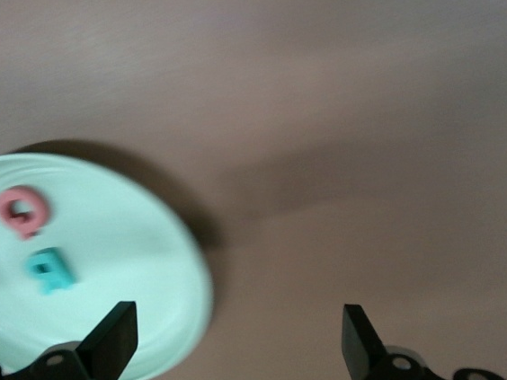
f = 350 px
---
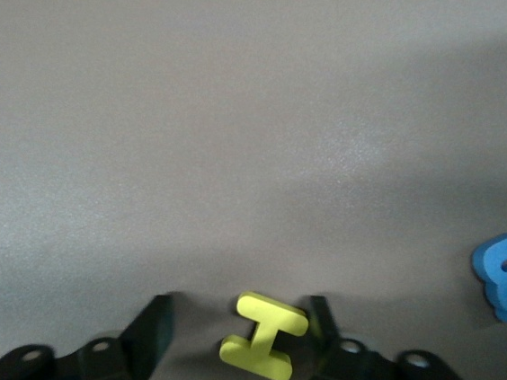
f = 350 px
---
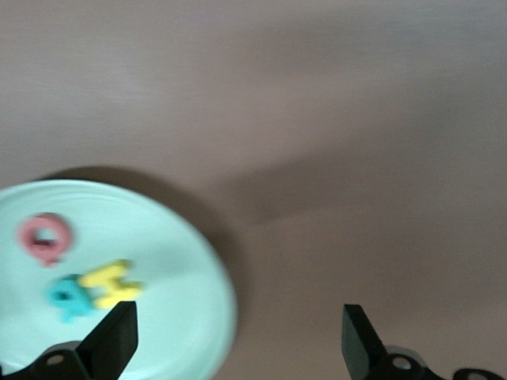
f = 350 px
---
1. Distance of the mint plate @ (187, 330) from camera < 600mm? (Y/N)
Y
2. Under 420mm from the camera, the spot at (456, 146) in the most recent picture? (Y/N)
Y
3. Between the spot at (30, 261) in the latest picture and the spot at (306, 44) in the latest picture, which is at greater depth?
The spot at (30, 261) in the latest picture
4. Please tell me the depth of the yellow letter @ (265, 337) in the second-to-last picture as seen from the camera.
147mm
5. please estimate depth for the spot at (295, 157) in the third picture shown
240mm
